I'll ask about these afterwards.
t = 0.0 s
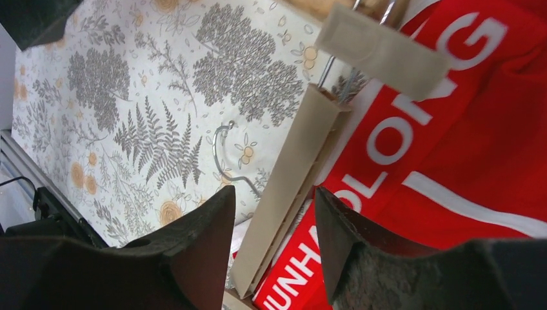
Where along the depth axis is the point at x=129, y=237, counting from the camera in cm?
36.0 centimeters
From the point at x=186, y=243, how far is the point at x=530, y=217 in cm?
16.4 centimeters
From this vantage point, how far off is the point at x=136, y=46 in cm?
31.5 centimeters
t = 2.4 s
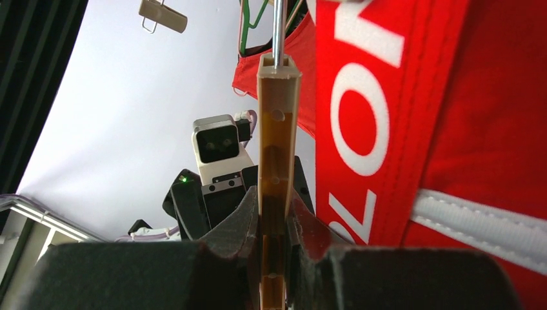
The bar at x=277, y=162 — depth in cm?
10.3 centimeters
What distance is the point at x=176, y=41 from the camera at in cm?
76.3 centimeters
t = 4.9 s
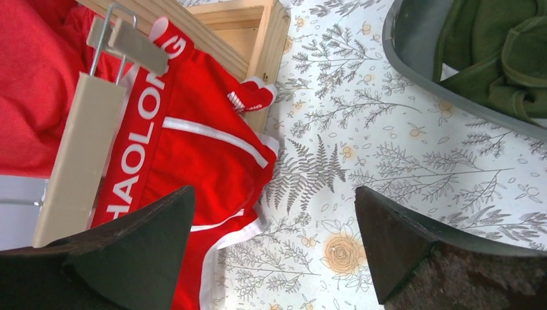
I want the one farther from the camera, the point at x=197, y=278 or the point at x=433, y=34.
the point at x=197, y=278
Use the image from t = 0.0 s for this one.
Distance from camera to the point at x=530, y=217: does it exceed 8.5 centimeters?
yes
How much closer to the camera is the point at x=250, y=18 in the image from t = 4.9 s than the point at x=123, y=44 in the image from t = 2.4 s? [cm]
35.2 centimeters
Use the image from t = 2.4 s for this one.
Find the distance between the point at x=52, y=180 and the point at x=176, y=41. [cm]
58.6 centimeters
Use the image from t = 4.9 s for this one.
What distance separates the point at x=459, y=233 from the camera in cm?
8.4 centimeters
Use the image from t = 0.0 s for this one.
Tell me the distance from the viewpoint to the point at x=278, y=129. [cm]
23.0 centimeters
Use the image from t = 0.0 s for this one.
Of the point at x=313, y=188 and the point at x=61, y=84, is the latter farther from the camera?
yes
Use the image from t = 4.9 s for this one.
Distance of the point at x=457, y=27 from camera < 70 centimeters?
yes
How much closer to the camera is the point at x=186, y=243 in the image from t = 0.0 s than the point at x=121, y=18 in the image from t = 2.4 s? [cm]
68.6 centimeters
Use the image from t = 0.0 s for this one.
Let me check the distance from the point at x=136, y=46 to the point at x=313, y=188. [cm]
27.1 centimeters
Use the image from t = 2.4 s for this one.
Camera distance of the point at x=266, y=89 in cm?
9.0 centimeters
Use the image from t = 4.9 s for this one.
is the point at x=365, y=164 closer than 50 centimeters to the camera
yes
